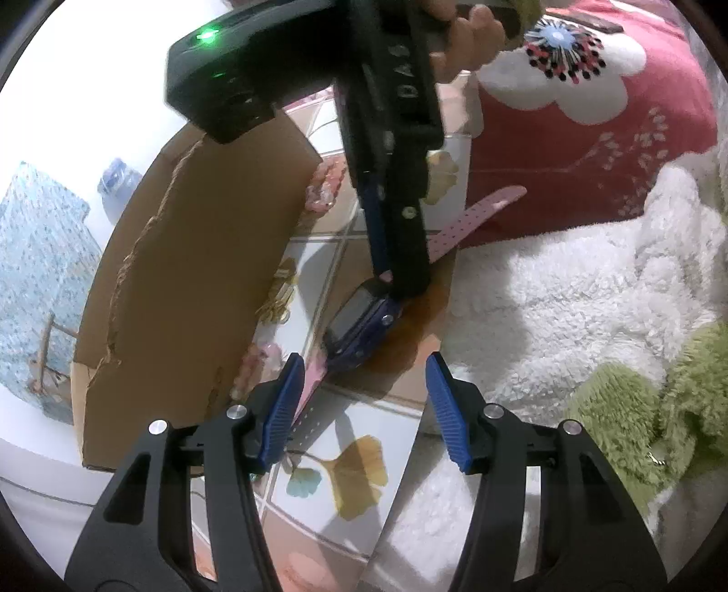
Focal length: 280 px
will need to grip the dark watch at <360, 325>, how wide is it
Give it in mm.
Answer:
27
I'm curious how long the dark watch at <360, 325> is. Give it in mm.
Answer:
52
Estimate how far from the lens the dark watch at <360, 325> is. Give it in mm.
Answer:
137
